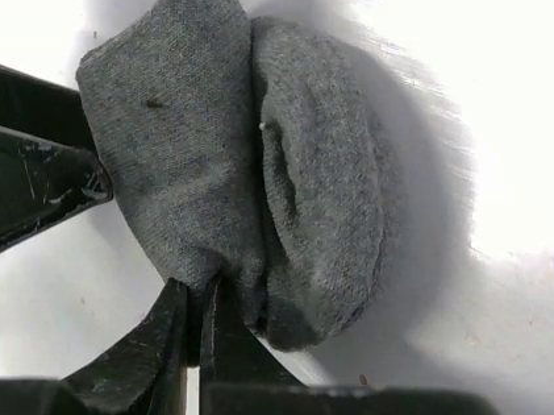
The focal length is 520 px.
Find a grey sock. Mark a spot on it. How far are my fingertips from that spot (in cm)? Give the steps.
Where the fingertips would meet: pixel (201, 288), depth ≈ 14.9 cm
Grey sock: pixel (233, 140), depth ≈ 12.8 cm
Ahead = object depth - fingertip depth = 12.8 - 14.9 = -2.1 cm
Right of the fingertips ≈ 0.9 cm
Down from the fingertips ≈ -3.9 cm
Distance = √(ahead² + right² + down²) = √((-2.1)² + 0.9² + (-3.9)²) = 4.5 cm
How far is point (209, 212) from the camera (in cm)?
13.1
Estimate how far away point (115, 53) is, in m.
0.124
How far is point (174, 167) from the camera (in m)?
0.132
